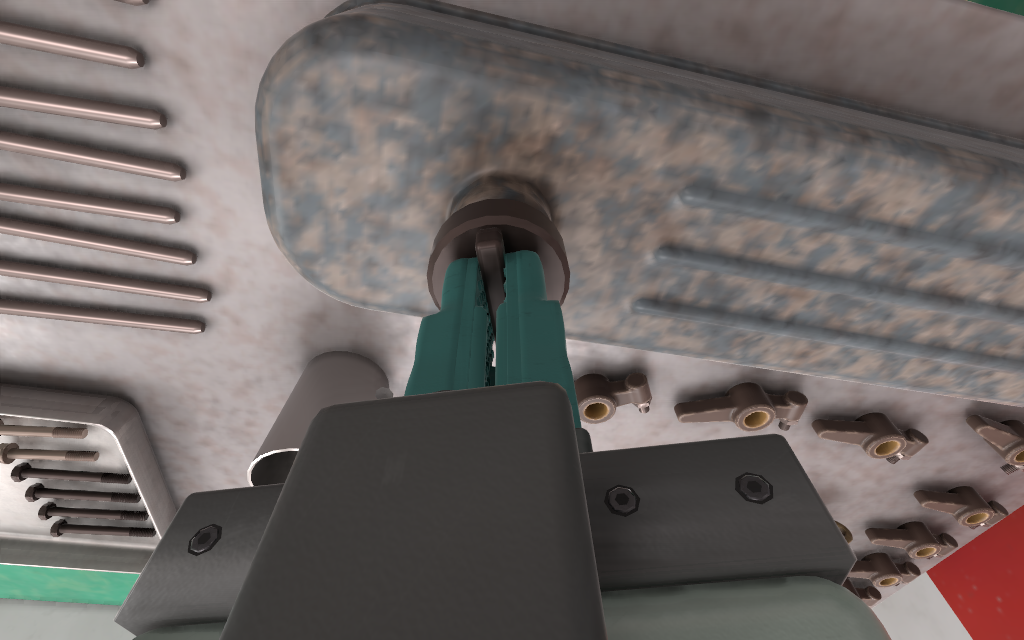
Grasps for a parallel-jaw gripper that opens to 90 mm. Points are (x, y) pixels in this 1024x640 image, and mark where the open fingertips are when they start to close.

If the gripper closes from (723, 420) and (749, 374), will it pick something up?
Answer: Yes

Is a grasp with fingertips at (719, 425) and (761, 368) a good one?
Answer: Yes

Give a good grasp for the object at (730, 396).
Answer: [[721, 423], [762, 371]]

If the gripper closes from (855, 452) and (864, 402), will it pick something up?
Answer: Yes

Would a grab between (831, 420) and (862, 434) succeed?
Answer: No

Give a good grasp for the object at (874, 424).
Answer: [[856, 448], [863, 407]]

